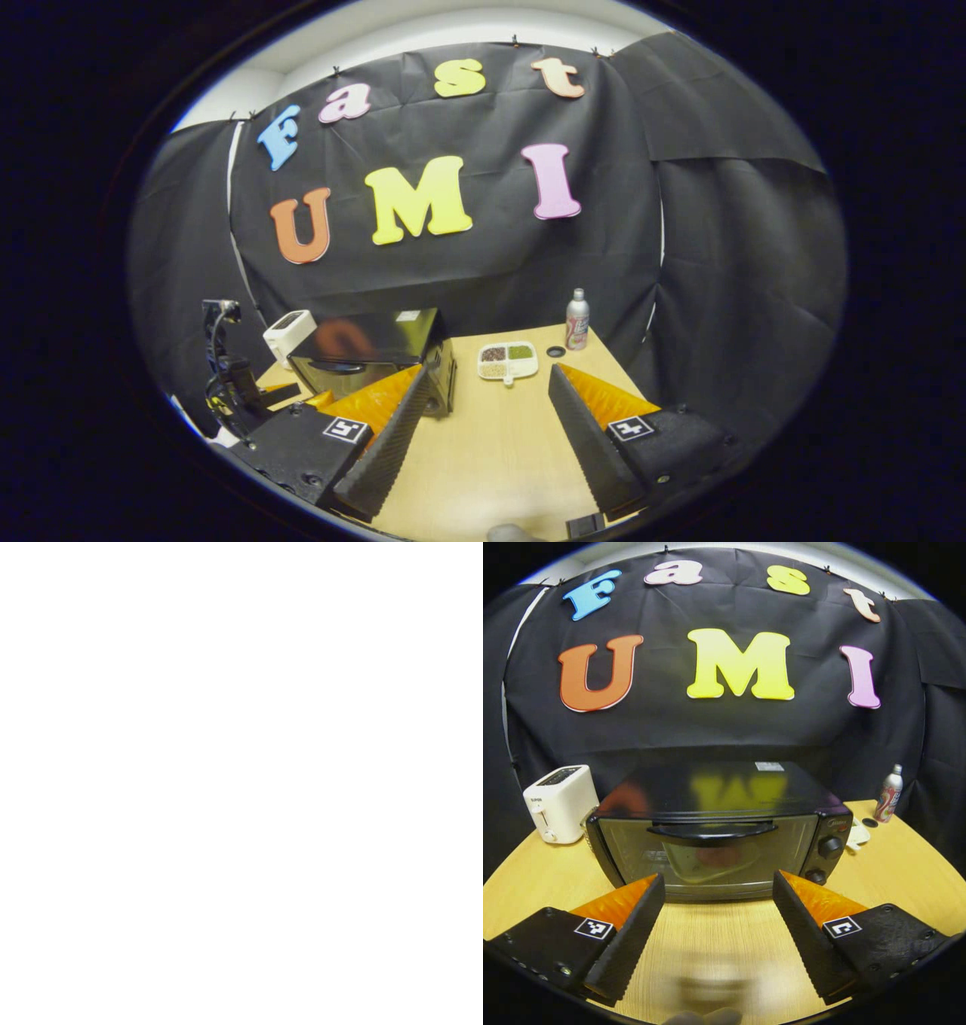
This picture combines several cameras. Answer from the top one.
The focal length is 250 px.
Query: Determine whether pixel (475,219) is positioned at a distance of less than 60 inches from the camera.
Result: yes
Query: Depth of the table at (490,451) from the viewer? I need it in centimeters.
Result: ~34.0 centimeters
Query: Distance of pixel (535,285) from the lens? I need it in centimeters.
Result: ~80.4 centimeters
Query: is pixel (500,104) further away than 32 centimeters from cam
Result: yes
